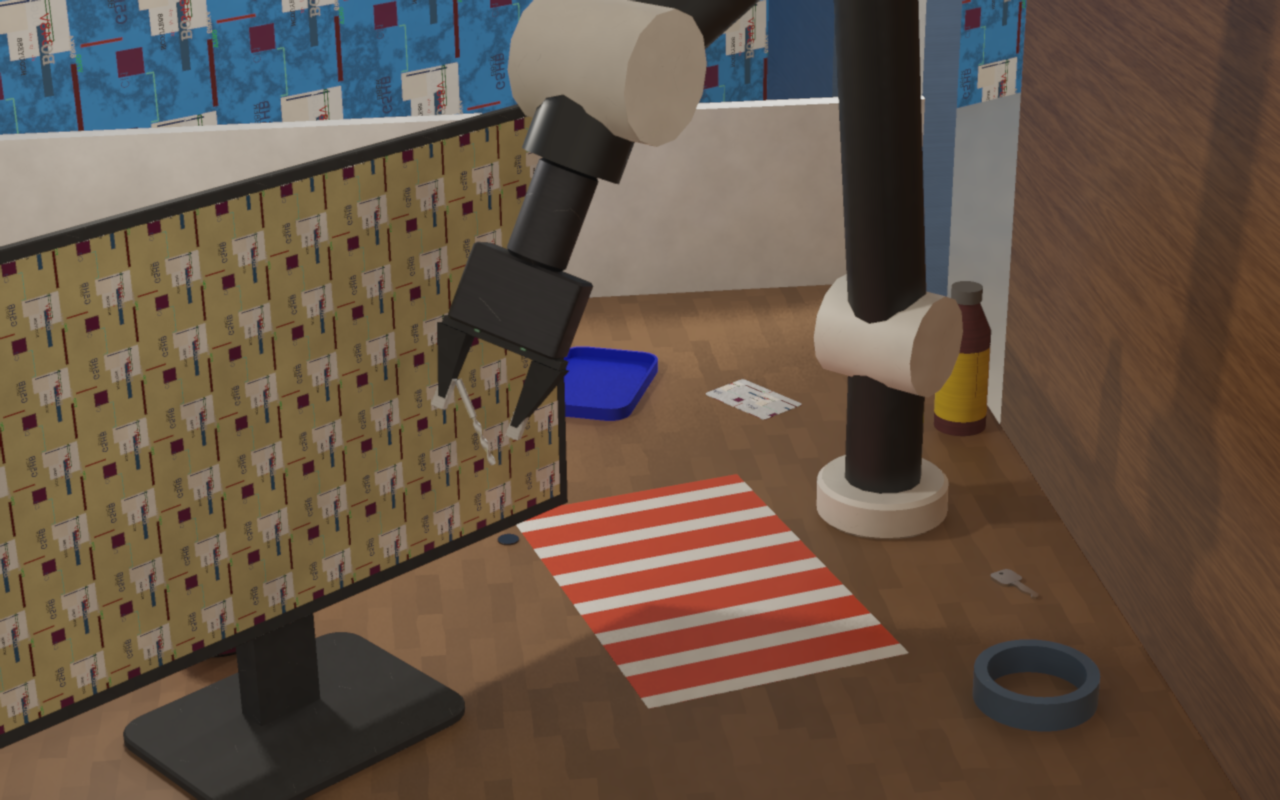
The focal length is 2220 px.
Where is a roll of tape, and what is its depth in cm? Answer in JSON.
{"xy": [1030, 706], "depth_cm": 166.6}
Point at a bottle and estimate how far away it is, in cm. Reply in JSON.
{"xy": [970, 369], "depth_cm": 212.2}
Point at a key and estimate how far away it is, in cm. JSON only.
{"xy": [1012, 580], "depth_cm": 188.1}
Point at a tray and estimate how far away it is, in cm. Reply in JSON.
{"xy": [606, 382], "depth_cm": 226.9}
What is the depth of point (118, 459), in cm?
149.6
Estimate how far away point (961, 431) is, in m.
2.148
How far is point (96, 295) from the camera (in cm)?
144.6
